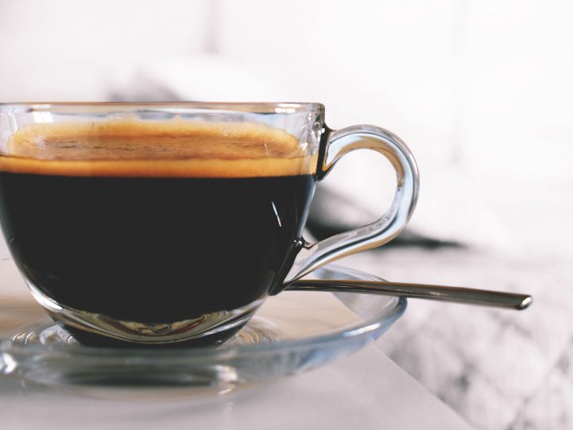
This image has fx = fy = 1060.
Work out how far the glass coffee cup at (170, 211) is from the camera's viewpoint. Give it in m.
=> The depth is 0.282 metres.
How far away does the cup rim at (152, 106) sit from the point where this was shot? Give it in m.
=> About 0.277 metres from the camera.
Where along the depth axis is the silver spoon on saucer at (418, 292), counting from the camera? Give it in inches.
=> Roughly 11.4 inches from the viewpoint.
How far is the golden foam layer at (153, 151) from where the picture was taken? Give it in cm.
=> Roughly 27.9 centimetres from the viewpoint.
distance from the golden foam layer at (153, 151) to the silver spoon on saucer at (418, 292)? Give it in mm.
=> Around 82 millimetres.
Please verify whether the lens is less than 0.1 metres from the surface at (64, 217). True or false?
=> false
